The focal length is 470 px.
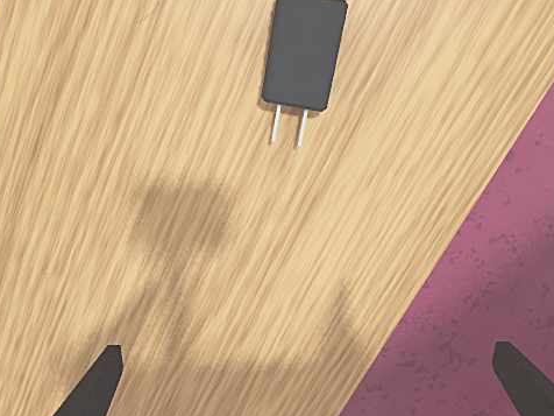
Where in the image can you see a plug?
(303, 51)

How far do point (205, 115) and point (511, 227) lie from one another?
174 millimetres

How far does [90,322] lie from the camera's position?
27.3cm

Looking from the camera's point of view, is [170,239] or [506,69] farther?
[170,239]

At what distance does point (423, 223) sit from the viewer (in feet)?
0.835

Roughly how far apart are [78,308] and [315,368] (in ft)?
0.468

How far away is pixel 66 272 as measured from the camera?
0.859 ft

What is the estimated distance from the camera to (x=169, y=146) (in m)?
0.238

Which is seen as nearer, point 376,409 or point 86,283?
point 86,283

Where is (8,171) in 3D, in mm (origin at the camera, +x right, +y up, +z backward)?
(-136, 18, -242)

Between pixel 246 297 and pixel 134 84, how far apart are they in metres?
0.128

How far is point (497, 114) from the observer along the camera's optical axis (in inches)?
9.24

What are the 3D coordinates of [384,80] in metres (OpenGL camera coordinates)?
(0.052, 0.061, -0.228)

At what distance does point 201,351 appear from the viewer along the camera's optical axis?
0.281 metres

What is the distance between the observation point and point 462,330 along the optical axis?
0.279 m

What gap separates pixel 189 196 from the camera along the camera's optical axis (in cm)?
24.7

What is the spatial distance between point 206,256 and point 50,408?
0.470 ft
